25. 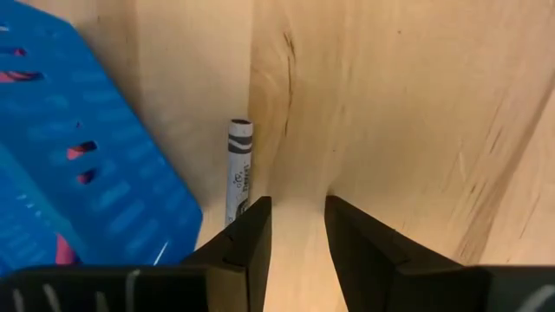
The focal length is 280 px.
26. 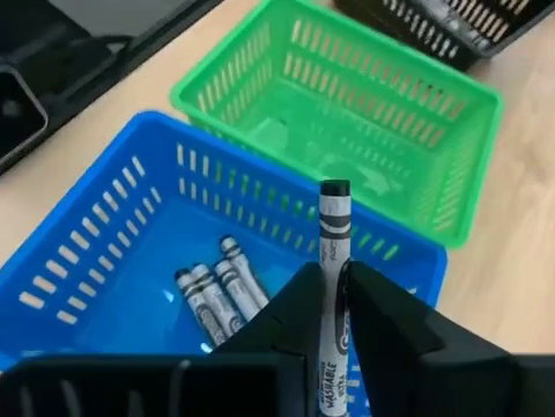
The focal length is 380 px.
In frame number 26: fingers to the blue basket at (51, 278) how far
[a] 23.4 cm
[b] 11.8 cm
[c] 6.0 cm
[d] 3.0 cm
b
